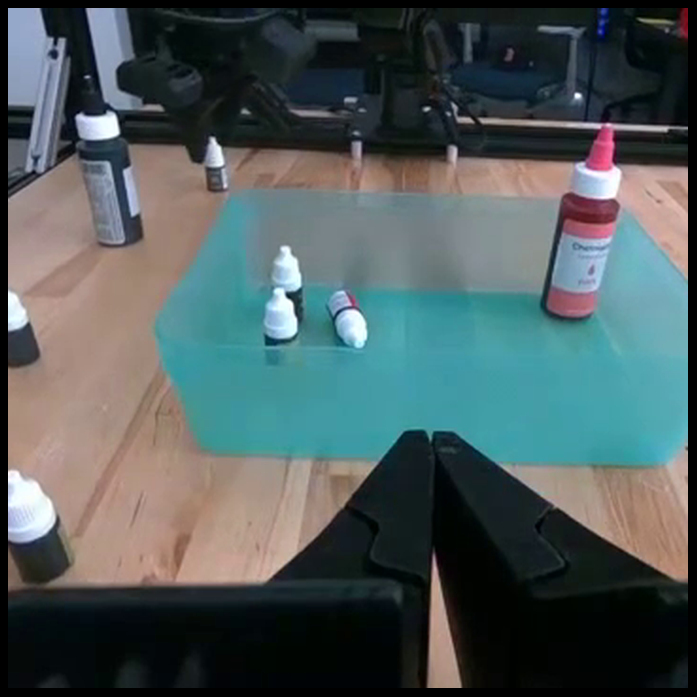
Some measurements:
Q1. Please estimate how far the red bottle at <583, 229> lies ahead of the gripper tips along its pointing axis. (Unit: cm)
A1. 27.2 centimetres

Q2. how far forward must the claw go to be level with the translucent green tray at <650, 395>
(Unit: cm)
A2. 14.2 centimetres

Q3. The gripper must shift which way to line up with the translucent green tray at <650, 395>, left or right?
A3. right

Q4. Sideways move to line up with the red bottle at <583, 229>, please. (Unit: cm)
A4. 11.4 centimetres to the right

